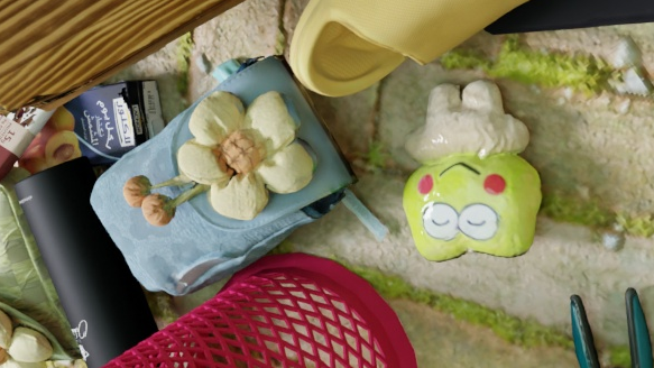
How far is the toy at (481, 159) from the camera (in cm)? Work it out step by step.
Edges: (477, 79), (476, 253)
Physical size across the view ≈ 11.0 cm
Apparent size = √((477 - 476)² + (253 - 79)²) = 174 px
Focal length ≈ 1030 px
Distance from the camera = focal length · physical size / apparent size = 1030 · 11.0 / 174 = 65.1 cm
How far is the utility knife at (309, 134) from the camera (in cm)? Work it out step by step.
Edges: (199, 212), (372, 212)
Physical size across the view ≈ 12.4 cm
Apparent size = 372 - 199 = 173 px
Distance from the camera = focal length · physical size / apparent size = 1030 · 12.4 / 173 = 73.8 cm
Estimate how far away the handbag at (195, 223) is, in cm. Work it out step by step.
Edges: (121, 254), (327, 129)
Physical size across the view ≈ 16.6 cm
Apparent size = √((327 - 121)² + (254 - 129)²) = 241 px
Distance from the camera = focal length · physical size / apparent size = 1030 · 16.6 / 241 = 70.9 cm
